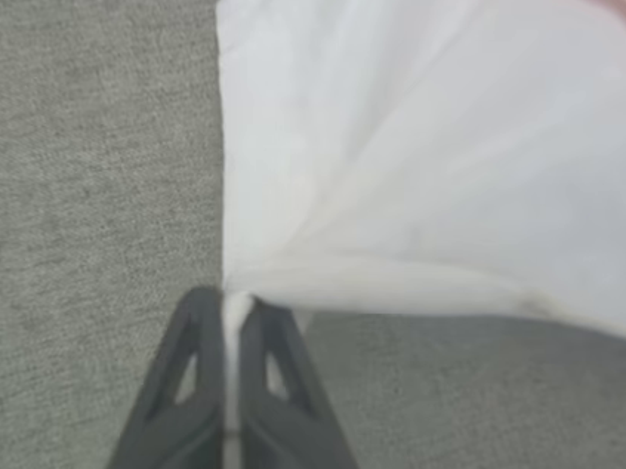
Range to pixel (170, 117), in millimetres?
179 millimeters
I'd like the distance from the camera to pixel (204, 126). In millimetres, please.
179 millimeters
depth of pixel (129, 98)
In millimetres, please.
179 millimeters
Depth of pixel (391, 372) from the viewer, in millimetres?
164 millimeters
camera to pixel (85, 96) distance pls
In millimetres, please.
179 millimeters
Depth of pixel (486, 463) from the viewer, in millimetres?
161 millimeters
I'm checking: pixel (36, 18) further than 270 millimeters from the camera?
no
